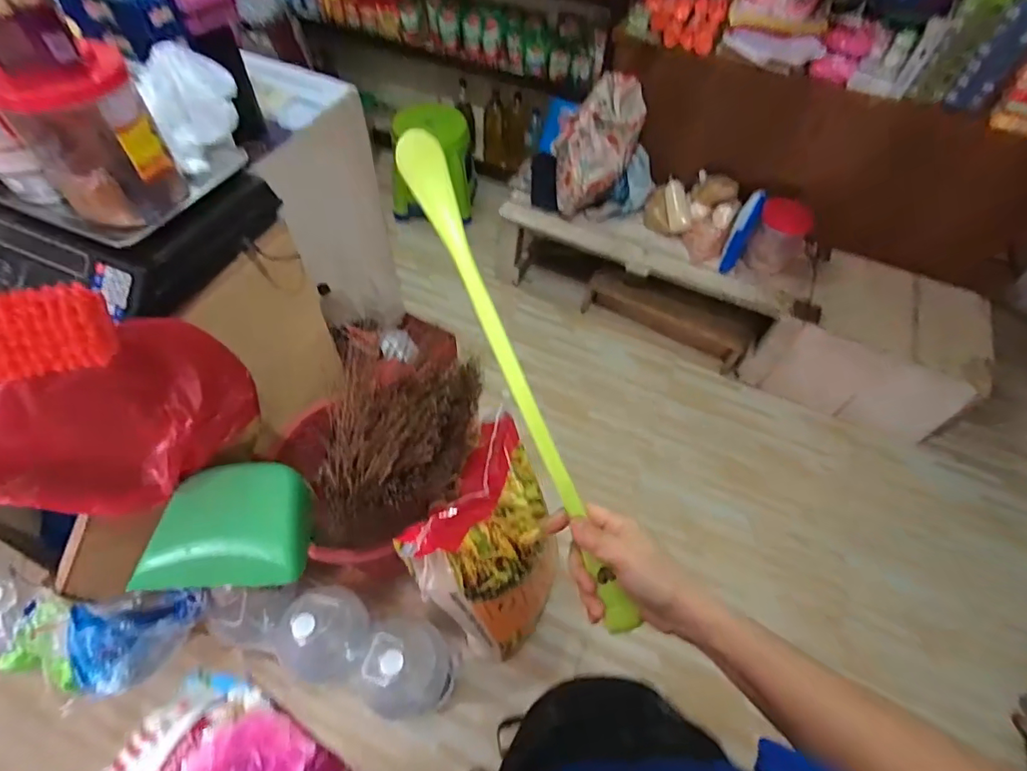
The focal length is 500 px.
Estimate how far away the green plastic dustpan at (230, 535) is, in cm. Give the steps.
Opposite edges: (139, 560), (308, 560)
Actual span: about 24.0 cm
Span in pixels = 308 - 139 = 169 px
Depth = focal length * actual span / span in pixels = 500 * 24.0 / 169 = 71.0 cm
